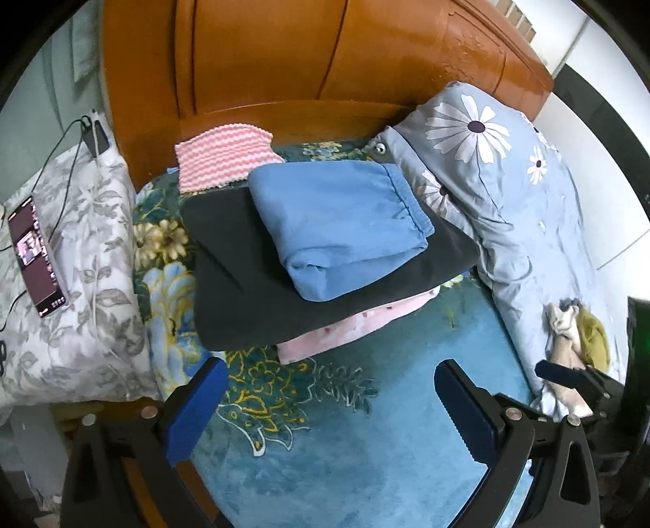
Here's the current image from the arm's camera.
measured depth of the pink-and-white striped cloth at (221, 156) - 42.2 cm.
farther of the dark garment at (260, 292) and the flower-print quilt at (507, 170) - The flower-print quilt.
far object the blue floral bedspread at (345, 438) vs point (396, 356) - Point (396, 356).
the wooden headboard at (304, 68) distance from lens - 36.1 cm.
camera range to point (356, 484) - 28.3 cm.
